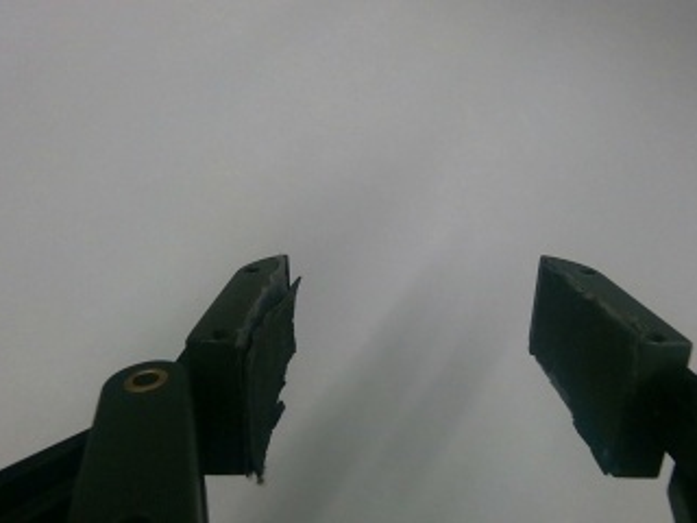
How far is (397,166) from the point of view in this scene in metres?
0.226

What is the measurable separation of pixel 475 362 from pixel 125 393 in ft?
0.469

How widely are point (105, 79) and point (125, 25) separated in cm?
4.5

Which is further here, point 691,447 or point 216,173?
point 216,173

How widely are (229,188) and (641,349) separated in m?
0.189

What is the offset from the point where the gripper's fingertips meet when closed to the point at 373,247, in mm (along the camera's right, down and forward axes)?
(-4, -14, 94)

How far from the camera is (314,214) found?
215mm

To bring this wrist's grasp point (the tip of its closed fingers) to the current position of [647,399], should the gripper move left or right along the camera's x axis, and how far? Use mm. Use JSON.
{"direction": "right", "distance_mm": 30}

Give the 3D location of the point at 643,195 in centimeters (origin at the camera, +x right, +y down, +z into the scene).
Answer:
(14.0, -3.2, 21.6)

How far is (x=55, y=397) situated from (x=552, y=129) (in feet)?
0.818

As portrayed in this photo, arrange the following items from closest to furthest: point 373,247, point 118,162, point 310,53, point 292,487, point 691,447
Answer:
point 691,447 → point 292,487 → point 373,247 → point 118,162 → point 310,53

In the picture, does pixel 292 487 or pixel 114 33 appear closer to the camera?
pixel 292 487

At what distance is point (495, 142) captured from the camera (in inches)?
9.14

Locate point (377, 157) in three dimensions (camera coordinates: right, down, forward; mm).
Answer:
(15, -50, 229)

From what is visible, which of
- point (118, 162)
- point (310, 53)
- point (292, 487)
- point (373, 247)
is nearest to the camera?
point (292, 487)

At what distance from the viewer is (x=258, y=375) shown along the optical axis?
0.078 metres

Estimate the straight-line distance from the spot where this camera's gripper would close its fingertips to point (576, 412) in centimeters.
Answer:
4.4

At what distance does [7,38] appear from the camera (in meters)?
0.272

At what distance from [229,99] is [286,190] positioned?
67mm

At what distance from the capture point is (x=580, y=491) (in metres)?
0.161

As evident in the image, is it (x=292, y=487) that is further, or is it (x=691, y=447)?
(x=292, y=487)

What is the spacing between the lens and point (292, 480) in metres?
0.166

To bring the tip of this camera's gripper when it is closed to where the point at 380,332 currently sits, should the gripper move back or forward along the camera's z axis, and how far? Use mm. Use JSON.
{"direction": "forward", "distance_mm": 77}

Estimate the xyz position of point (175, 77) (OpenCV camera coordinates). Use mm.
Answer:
(-92, -99, 257)

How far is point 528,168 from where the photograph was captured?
22.4cm

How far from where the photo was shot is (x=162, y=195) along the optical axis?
0.222m

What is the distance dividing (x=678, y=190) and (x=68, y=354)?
10.91 inches
